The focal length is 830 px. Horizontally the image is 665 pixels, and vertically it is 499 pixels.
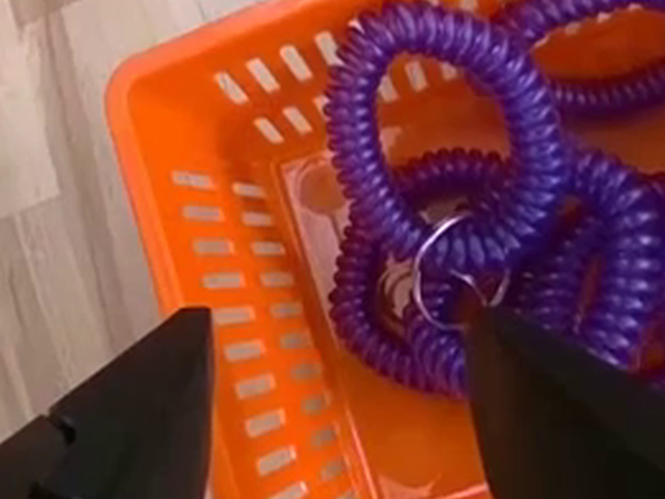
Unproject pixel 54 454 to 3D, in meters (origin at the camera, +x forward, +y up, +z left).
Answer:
(0.066, -0.016, 0.022)

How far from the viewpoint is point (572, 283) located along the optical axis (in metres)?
0.161

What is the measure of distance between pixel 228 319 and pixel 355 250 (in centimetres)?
4.0

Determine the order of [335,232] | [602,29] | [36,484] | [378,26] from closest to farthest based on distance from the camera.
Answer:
[36,484] → [378,26] → [602,29] → [335,232]

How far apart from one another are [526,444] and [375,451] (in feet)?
0.348

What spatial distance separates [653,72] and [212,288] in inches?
4.05

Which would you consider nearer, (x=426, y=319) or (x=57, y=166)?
(x=426, y=319)

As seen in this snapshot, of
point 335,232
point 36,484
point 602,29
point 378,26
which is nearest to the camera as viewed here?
point 36,484

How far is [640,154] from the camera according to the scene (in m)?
0.183

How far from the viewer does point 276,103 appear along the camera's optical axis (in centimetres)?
17.6

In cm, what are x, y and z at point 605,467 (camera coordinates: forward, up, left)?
(7.4, -1.9, -2.3)

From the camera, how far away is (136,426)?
0.232ft

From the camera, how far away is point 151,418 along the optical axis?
0.073 m

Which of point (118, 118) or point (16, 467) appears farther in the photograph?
point (118, 118)

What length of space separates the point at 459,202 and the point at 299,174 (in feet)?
0.131

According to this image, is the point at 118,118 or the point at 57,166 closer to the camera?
the point at 118,118

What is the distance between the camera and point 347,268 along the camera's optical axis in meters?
0.187

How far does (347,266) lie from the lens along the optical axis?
0.615 feet

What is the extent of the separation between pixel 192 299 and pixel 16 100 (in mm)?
106

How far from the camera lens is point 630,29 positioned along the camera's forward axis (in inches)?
6.74

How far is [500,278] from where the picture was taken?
0.169m

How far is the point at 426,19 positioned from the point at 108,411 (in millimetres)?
98

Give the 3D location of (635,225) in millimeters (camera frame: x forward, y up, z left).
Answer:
(152, 5, -54)
